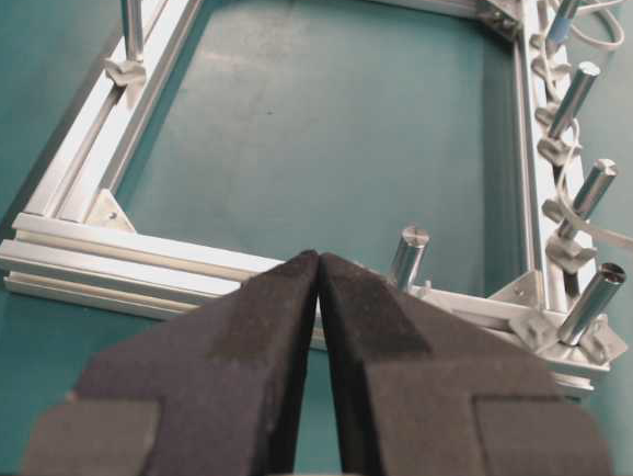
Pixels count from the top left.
[request] Distance of point <159, 337> relative to the upright metal posts at <575, 99>? Roughly is fine.
[reply] around 15 in
[request] Identify the one closer to the camera: the upright metal posts at <575, 99> or point <606, 155>.
[reply] the upright metal posts at <575, 99>
[request] Now determine: point <99, 227> or point <459, 40>, which is farther from the camera?
[reply] point <459, 40>
[request] Estimate how far from the lens point <271, 87> is. Roughly is fine.
[reply] around 20 in
[request] Tell me the distance from the viewpoint to point <263, 165>. Roughly is fine.
[reply] around 17 in
[request] Distance of point <337, 214> from camera < 12 in? Return a boolean.
[reply] false
